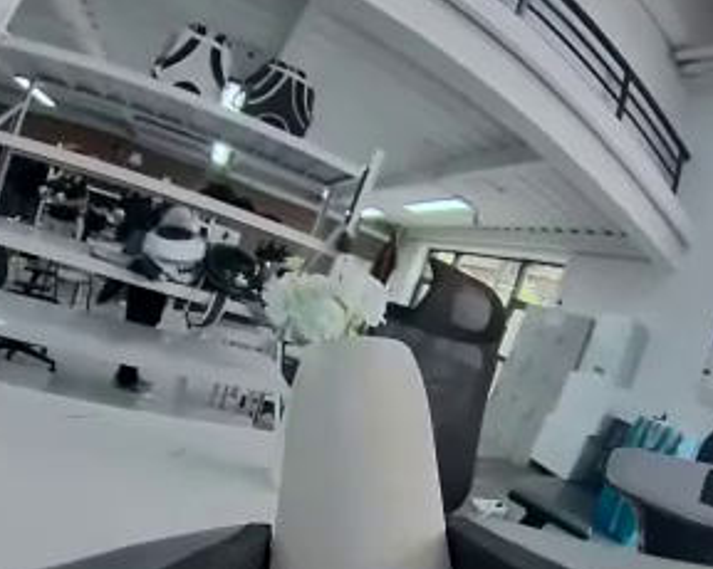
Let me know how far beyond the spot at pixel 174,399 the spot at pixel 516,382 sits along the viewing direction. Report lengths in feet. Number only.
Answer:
4.3
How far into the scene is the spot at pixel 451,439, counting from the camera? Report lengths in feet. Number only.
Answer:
3.0
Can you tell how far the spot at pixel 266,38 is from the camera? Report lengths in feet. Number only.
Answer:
8.7
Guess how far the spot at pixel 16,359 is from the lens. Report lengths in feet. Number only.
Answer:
6.7
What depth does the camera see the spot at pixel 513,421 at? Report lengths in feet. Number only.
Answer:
11.9
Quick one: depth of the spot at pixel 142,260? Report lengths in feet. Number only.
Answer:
5.0
